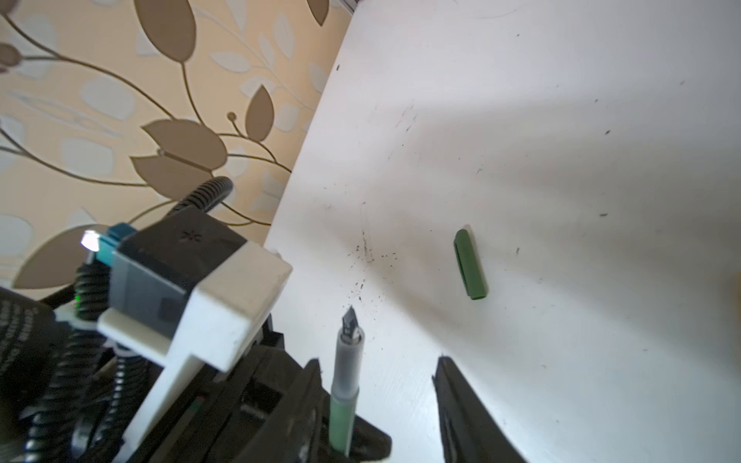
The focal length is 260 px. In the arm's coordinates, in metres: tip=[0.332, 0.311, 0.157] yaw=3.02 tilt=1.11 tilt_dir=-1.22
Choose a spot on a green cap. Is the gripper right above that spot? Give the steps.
Green cap: pixel (470, 264)
Going straight down, the gripper lands at: (508, 365)
Error right in the picture ≈ -0.012 m
Error up in the picture ≈ 0.073 m
Picture right, in the arm's axes = (cos(yaw), sin(yaw)) = (cos(3.02), sin(3.02)) = (-0.993, 0.121)
Picture up, in the arm's axes = (-sin(yaw), cos(yaw)) = (-0.121, -0.993)
Move = error right · picture right + error up · picture up = -0.012 · (-0.993, 0.121) + 0.073 · (-0.121, -0.993) = (0.003, -0.074) m
Target = tip + move = (0.332, 0.311) + (0.003, -0.074) = (0.335, 0.237) m
Distance to move = √(0.003² + (-0.074)²) = 0.074 m
Lined up (within 0.02 m)? 0.074 ≥ 0.02, so no
